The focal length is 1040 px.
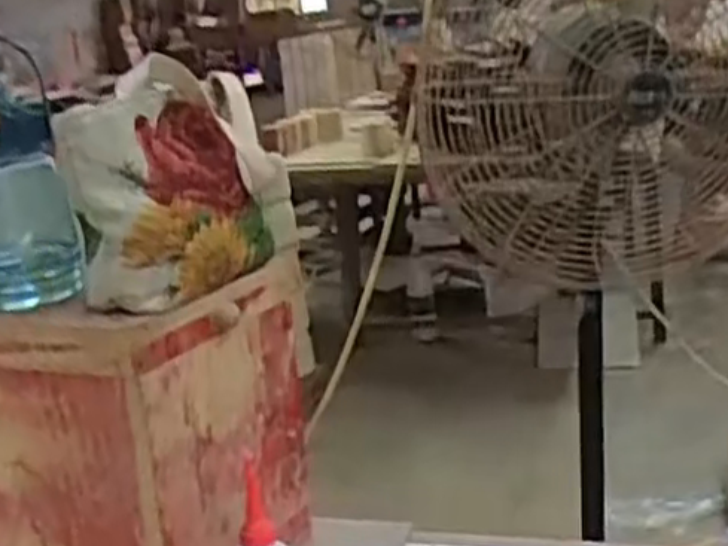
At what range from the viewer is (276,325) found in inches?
38.04

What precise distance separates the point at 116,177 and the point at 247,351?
22.3 cm

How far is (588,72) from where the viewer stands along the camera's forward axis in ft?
4.124

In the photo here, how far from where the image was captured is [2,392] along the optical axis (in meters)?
0.834

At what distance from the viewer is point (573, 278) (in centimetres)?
154.0

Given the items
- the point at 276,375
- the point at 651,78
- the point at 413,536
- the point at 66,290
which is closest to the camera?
the point at 66,290

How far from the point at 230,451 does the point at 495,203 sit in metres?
0.634

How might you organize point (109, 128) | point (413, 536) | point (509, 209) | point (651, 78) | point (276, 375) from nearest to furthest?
point (109, 128) → point (276, 375) → point (413, 536) → point (651, 78) → point (509, 209)

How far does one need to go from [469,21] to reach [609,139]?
1551 mm

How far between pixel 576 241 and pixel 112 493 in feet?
2.897

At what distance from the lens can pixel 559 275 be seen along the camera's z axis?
5.081ft

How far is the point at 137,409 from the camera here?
0.785 meters

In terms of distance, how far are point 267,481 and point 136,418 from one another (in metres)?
0.211

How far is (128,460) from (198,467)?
7.8 centimetres

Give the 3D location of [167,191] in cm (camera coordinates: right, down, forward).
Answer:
(-15.1, -6.3, 79.5)

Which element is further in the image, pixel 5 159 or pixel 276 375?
pixel 276 375

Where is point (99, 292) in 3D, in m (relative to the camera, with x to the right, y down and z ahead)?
(-0.210, 0.015, 0.813)

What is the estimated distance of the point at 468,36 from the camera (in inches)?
110.18

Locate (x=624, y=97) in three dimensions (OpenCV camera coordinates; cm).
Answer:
(30.6, -20.7, 126.7)

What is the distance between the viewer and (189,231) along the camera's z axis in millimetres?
814

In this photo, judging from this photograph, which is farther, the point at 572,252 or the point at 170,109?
the point at 572,252

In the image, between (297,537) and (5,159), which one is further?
(297,537)

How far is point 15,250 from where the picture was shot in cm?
89.0
